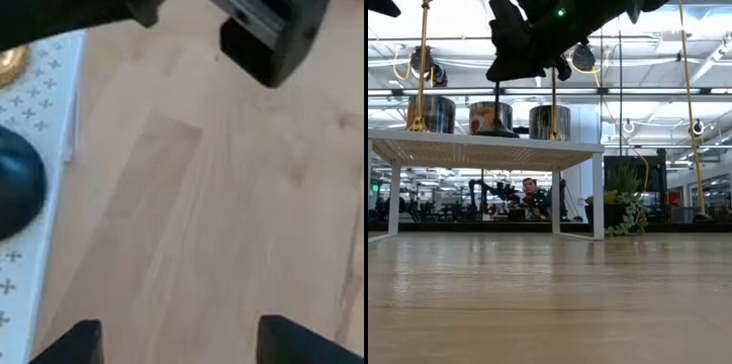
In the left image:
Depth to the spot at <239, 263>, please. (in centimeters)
Roughly 44.7 centimeters.
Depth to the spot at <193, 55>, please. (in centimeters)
Roughly 57.8 centimeters.
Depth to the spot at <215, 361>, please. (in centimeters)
Roughly 39.7 centimeters.
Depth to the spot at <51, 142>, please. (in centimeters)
Roughly 30.8 centimeters.
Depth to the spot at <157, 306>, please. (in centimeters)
Roughly 41.3 centimeters.
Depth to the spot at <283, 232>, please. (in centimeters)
Roughly 47.3 centimeters.
